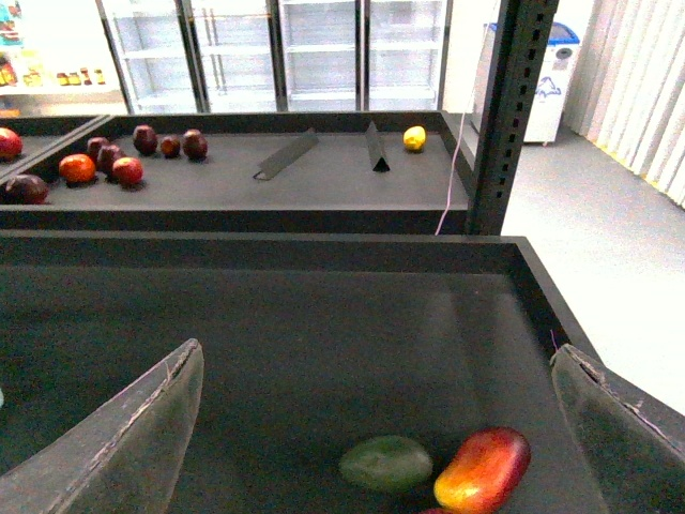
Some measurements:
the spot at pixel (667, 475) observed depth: 69 mm
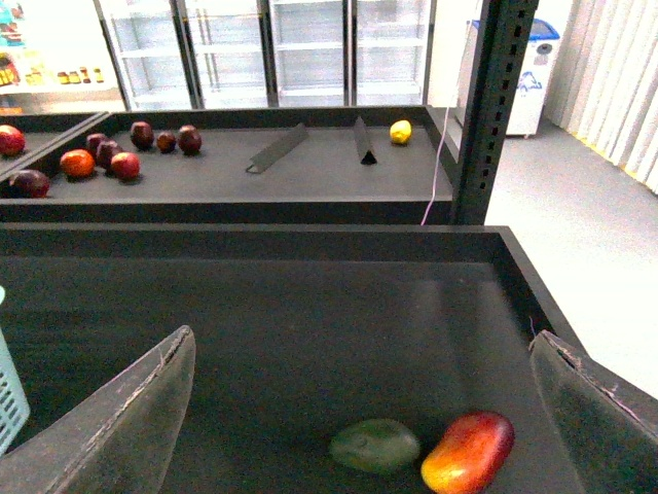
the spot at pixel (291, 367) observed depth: 595 mm
